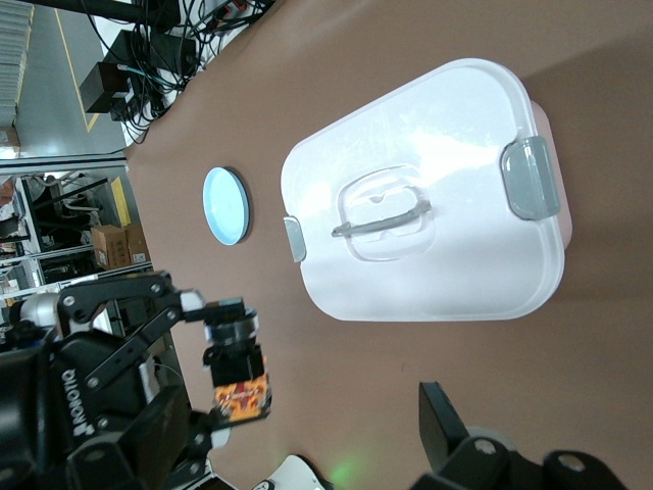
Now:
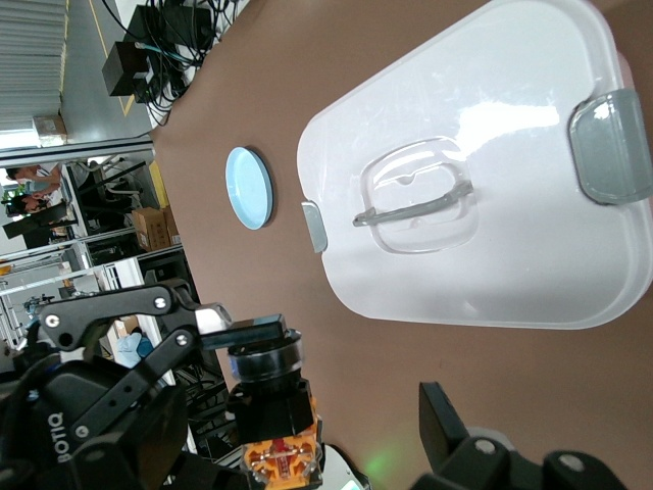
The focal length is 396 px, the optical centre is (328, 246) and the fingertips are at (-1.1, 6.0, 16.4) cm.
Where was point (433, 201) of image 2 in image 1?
[399, 216]
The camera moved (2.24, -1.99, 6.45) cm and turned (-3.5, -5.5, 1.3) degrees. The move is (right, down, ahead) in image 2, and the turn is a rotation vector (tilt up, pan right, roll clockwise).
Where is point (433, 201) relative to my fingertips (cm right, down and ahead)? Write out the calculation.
Match in image 1: (399, 216)
Lens distortion: small
With the camera's turn undone = (399, 216) rotated by (3.5, 5.5, -1.3) degrees = (439, 188)
Shift in y = 188 - 201 = -13 px
Pixels from centre = 188 - 246 = -58 px
Depth = (focal length * move down - pixels from centre * move ahead) / shift = (396 * (-1.99) - (-58) * 6.45) / (-13) = (-788.04 - (-374.1)) / (-13) = -413.94 / (-13) = 31.8 cm
Right of the camera = (x - centre x) * depth / focal length = (433 - 328) * 31.8 / 396 = 8.4 cm
Down from the camera = (y - centre y) * depth / focal length = (201 - 246) * 31.8 / 396 = -3.6 cm
From the fingertips = (right, down, depth) - fingertips = (8.4, -3.6, 31.8) - (-1.1, 6.0, 16.4) = (9.5, -9.6, 15.4) cm
Would the fingertips close on that exact spot? no
